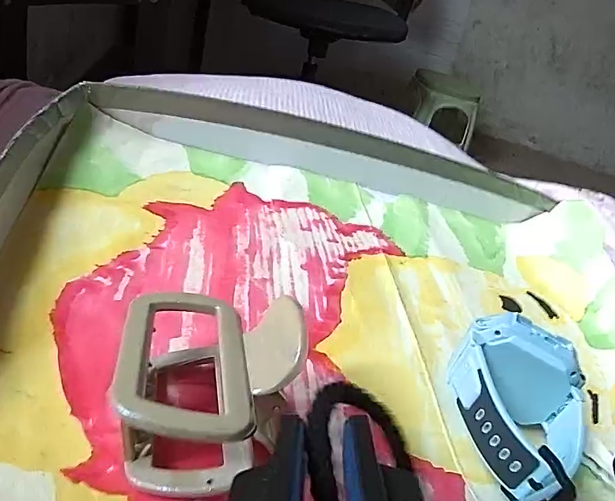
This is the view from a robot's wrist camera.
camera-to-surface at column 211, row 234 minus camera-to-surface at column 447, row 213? -0.099 m.
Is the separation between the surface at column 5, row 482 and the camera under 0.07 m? No.
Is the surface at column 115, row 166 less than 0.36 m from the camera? Yes.
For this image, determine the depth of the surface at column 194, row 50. 1.876 m.
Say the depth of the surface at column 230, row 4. 1.799 m.
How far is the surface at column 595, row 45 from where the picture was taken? 1.970 m.
